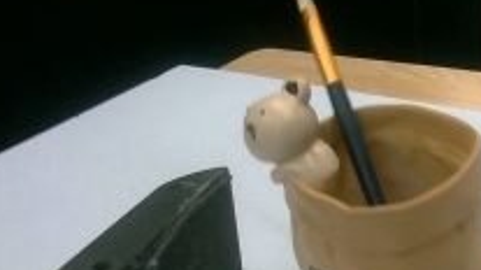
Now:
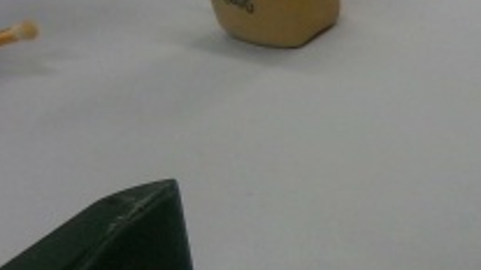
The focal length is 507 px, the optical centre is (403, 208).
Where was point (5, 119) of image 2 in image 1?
out of view
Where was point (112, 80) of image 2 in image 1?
out of view
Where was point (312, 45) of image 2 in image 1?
out of view
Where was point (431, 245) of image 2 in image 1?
out of view
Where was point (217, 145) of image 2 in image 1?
out of view
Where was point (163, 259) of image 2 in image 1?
on the gripper
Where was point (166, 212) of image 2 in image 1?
on the gripper
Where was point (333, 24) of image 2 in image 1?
out of view
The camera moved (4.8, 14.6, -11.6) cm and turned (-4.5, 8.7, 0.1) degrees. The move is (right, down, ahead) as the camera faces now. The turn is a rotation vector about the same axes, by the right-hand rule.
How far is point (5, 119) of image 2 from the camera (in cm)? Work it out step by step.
Same point in image 1: out of view, so can't triangulate
Estimated depth ≈ 29.1 cm
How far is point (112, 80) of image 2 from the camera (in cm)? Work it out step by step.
Same point in image 1: out of view, so can't triangulate
Estimated depth ≈ 31.7 cm
